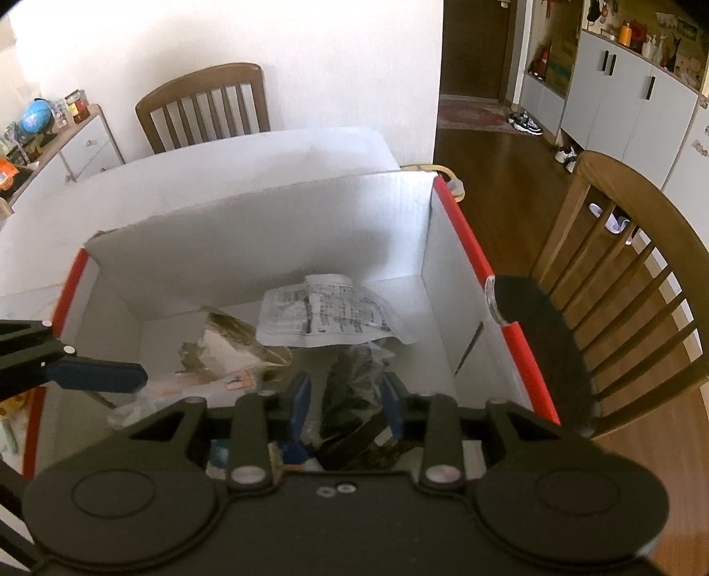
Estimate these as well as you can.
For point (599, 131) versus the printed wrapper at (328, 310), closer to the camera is the printed wrapper at (328, 310).
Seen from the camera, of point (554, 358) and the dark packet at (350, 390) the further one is point (554, 358).
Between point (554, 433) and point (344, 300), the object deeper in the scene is point (344, 300).
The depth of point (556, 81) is 1.582 m.
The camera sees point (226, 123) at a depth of 1.015 m.
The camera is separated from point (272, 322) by 0.212 m.
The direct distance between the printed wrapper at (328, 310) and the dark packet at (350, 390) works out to 0.056 m.
